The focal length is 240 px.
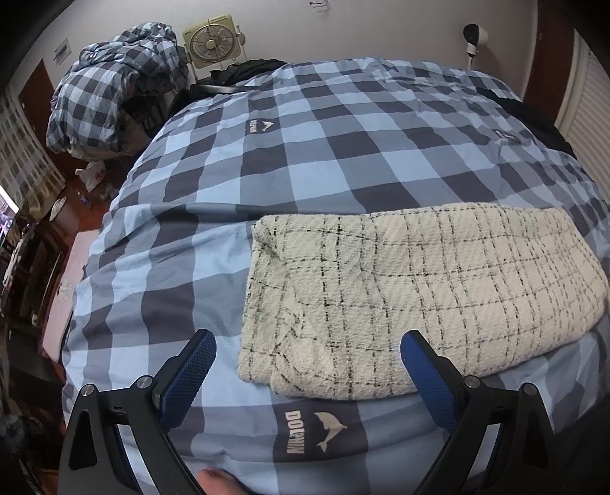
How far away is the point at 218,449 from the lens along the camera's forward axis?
0.145 meters

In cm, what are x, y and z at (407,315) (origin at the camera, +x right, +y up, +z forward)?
(7.8, -4.2, 17.2)

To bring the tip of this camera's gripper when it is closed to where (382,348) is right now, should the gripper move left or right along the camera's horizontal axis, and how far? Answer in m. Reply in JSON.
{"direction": "right", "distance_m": 0.056}

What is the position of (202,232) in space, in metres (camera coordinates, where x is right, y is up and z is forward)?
(-0.138, 0.040, 0.278)

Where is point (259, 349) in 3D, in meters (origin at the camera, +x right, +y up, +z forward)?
(-0.044, -0.076, 0.194)

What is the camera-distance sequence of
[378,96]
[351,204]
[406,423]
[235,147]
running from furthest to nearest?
1. [378,96]
2. [235,147]
3. [351,204]
4. [406,423]

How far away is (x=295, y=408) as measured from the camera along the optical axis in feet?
0.573

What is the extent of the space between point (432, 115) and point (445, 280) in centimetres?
44.1

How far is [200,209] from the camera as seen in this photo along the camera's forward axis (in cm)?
27.8

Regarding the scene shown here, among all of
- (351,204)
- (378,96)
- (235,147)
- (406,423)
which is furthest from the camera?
(378,96)

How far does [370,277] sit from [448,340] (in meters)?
0.085

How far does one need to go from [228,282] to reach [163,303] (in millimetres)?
86

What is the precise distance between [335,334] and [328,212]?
0.497ft

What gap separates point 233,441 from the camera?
0.496 feet

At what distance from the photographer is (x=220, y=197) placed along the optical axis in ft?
1.011

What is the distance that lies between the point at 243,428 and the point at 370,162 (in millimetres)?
364

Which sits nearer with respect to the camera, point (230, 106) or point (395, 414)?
point (395, 414)

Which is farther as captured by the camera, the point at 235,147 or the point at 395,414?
the point at 235,147

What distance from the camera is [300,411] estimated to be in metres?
0.173

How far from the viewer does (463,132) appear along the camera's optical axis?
1.177ft

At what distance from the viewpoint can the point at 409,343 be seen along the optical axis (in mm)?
101

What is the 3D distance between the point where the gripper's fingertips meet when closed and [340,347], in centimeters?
5.5

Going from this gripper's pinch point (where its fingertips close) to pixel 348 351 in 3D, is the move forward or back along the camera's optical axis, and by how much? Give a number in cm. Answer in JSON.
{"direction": "forward", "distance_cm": 3.8}

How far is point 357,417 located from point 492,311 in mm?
147

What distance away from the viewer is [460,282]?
176 millimetres

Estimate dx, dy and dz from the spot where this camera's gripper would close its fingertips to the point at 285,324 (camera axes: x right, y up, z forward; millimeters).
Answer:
(-20, -19, 68)

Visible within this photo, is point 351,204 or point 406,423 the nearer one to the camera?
point 406,423
